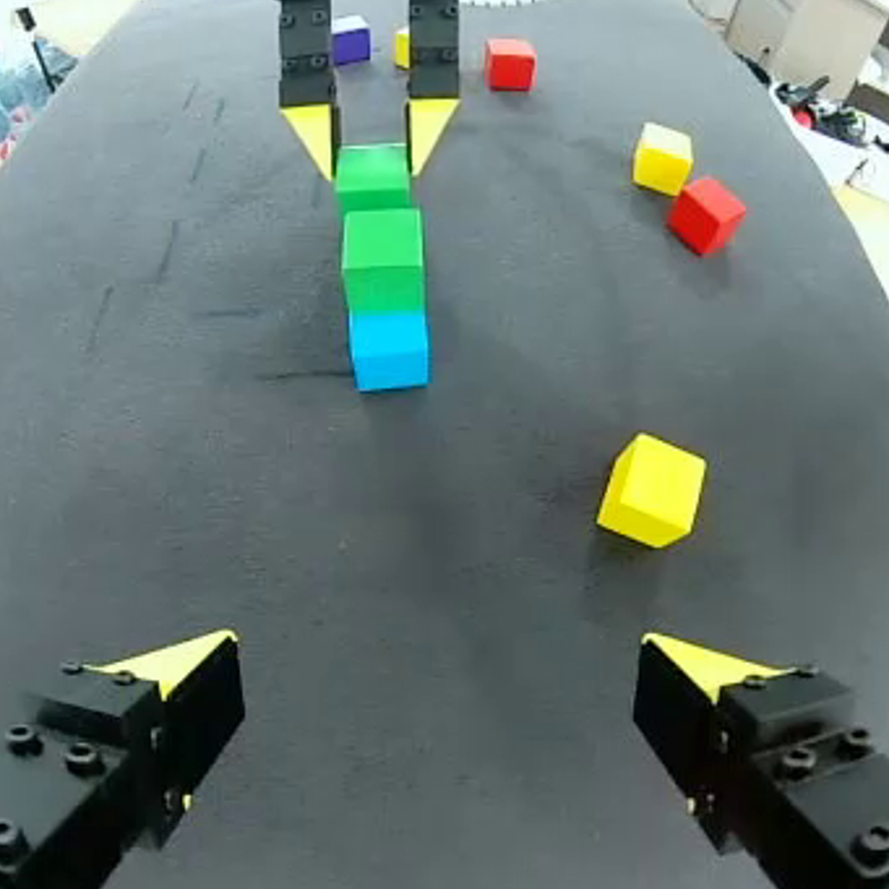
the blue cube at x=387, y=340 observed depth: 21.2 cm
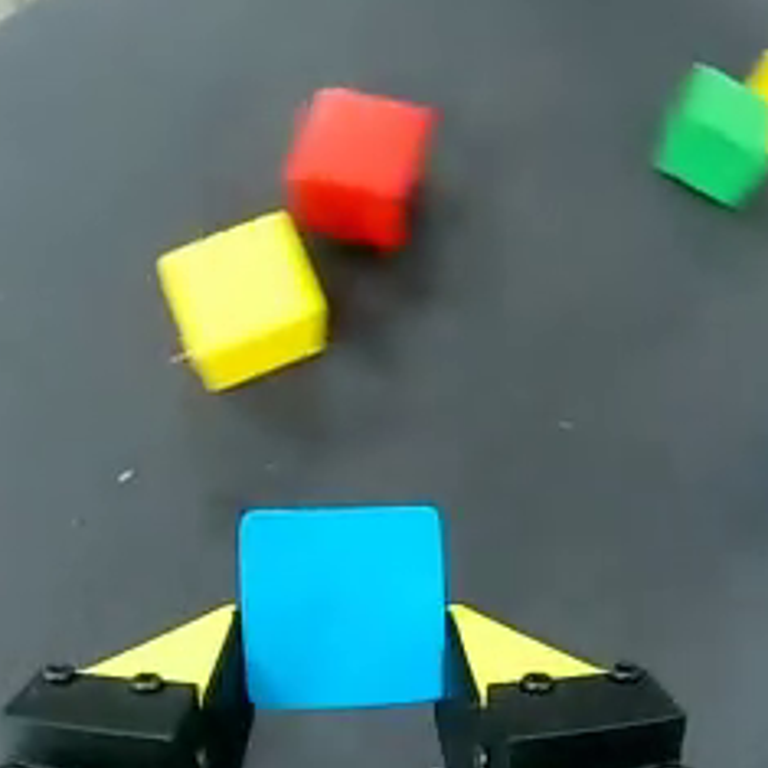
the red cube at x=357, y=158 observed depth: 17.4 cm
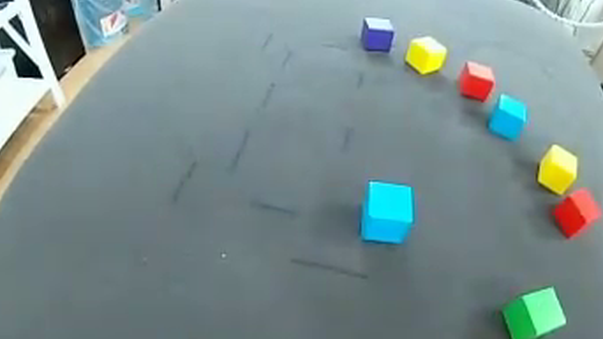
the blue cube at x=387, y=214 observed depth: 24.5 cm
